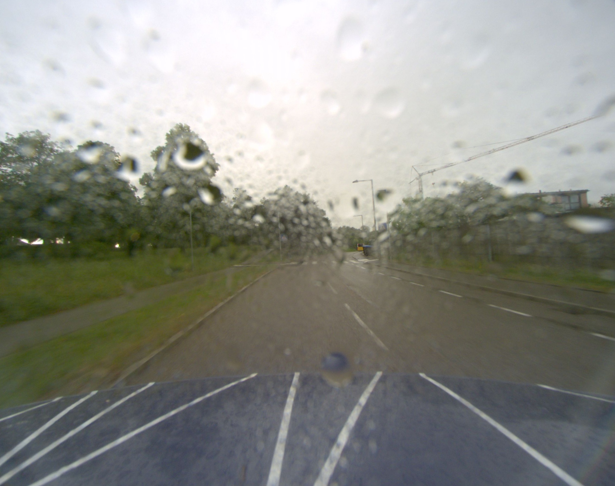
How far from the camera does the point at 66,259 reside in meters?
18.5

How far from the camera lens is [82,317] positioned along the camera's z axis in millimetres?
6239

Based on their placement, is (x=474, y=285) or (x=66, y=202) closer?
(x=474, y=285)

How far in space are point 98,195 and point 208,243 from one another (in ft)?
89.5

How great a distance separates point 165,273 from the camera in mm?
12728

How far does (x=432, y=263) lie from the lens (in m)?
16.0

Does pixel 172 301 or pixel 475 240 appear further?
pixel 475 240

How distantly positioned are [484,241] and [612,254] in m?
5.08

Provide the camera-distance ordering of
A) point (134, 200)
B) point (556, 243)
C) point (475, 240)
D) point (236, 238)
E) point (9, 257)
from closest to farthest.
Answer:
point (556, 243)
point (475, 240)
point (9, 257)
point (134, 200)
point (236, 238)

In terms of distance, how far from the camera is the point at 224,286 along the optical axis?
33.3ft

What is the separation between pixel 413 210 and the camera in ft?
89.6

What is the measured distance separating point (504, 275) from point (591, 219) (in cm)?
320

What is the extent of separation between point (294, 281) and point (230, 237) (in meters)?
38.2

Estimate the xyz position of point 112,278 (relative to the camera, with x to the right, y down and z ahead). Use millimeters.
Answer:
(-8587, 1554, 10250)

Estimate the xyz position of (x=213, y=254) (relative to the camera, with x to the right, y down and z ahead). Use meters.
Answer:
(-11.94, 1.54, 30.12)

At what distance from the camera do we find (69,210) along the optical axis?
17094 mm

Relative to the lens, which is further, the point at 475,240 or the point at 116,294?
the point at 475,240

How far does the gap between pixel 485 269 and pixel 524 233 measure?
2184mm

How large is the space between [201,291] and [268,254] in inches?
1168

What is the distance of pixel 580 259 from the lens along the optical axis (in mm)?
8721

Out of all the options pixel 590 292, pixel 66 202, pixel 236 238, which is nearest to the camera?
pixel 590 292

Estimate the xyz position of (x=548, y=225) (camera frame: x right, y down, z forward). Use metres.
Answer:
(9.14, -0.65, 9.71)

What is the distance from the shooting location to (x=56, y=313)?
6.24 meters
